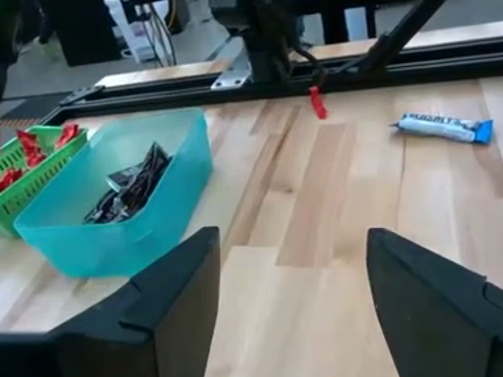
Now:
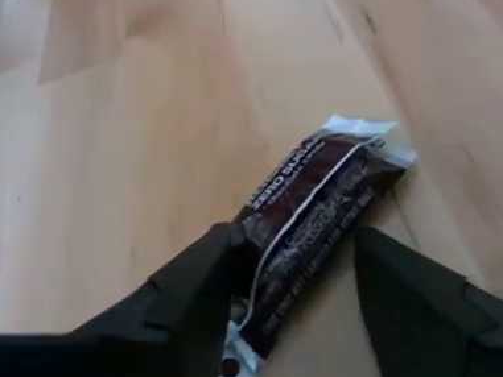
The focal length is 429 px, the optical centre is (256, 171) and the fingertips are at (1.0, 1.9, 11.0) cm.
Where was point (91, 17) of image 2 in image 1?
[314, 232]
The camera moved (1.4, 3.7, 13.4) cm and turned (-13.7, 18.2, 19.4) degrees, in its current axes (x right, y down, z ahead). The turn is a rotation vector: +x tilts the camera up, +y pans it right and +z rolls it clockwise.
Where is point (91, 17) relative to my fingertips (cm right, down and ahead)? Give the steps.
Match in image 1: (314, 232)
Lens distortion: small
Corrected for the turn = (314, 232) rotated by (13.7, -18.2, -19.4) degrees = (178, 130)
Shift in y = 130 - 17 = 113 px
Pixels from centre = 130 - 171 = -41 px
Depth = (focal length · move down - pixels from centre · move ahead) / shift = (429 · 3.7 - (-41) · 13.4) / 113 = (1587.3 - (-549.4)) / 113 = 2136.7 / 113 = 18.9 cm
Right of the camera = (x - centre x) · depth / focal length = (91 - 256) · 18.9 / 429 = -7.3 cm
Down from the camera = (y - centre y) · depth / focal length = (17 - 171) · 18.9 / 429 = -6.8 cm
Offset = (right, down, depth) - fingertips = (-7.3, -6.8, 18.9) - (1.0, 1.9, 11.0) = (-8.3, -8.7, 7.9) cm
Would closing now pinch that exact spot? no
